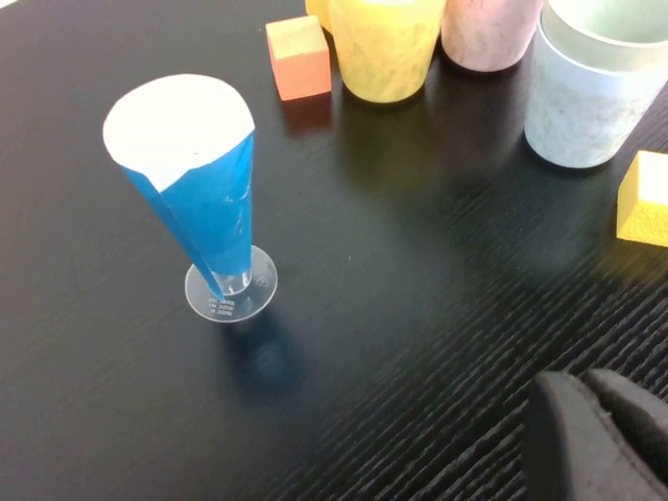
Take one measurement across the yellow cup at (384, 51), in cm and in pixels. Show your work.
Physical size ~ 6.2 cm
Opposite edges: (336, 51), (432, 51)
Size in pixels = 432 - 336 = 96 px
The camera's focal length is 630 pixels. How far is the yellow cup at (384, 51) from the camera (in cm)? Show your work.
Distance = focal length * physical size / size in pixels = 630 * 6.2 / 96 = 40.7 cm
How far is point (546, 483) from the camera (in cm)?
7.7
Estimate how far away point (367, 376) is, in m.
0.327
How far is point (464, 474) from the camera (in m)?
0.297
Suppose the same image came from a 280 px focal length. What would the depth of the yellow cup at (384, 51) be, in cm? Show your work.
Distance = focal length * physical size / size in pixels = 280 * 6.2 / 96 = 18.1 cm
